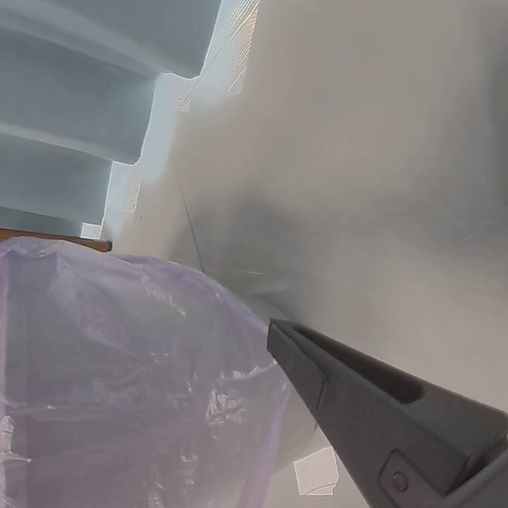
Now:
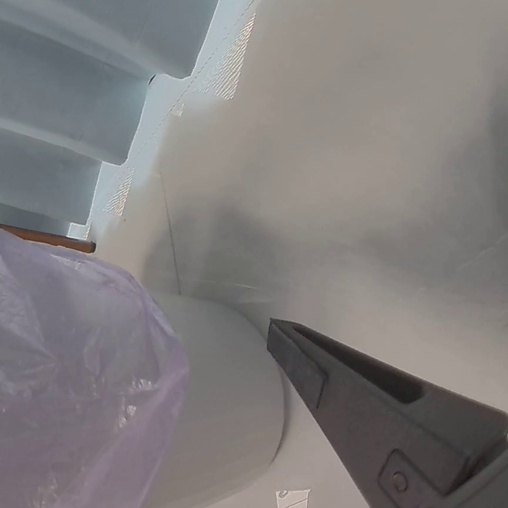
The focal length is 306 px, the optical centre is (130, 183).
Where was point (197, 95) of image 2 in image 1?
[205, 92]
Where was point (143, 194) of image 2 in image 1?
[158, 191]
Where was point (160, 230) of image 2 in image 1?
[179, 226]
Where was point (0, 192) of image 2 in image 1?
[14, 199]
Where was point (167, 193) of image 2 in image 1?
[183, 189]
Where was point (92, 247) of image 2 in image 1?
[109, 246]
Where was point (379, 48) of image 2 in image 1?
[383, 44]
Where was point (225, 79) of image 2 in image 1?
[233, 76]
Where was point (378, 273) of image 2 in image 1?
[395, 253]
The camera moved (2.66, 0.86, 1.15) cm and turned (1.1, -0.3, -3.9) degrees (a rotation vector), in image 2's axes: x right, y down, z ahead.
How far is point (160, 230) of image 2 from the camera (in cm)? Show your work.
In image 1: (179, 226)
Lens distortion: small
Without the rotation = (179, 226) rotated by (-1.1, 0.3, 3.9) degrees = (178, 235)
Disparity in x = 178 - 160 = 18 px
Pixels from centre = 178 - 130 = 48 px
Depth = (focal length * move right - pixels from centre * move ahead) / disparity = (306 * 2.66 - 48 * 1.15) / 18 = (813.96 - 55.2) / 18 = 758.76 / 18 = 42.2 cm
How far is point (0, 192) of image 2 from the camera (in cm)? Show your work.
In image 1: (14, 199)
Lens distortion: too large to triangulate
Depth by eye ~ 57.4 cm
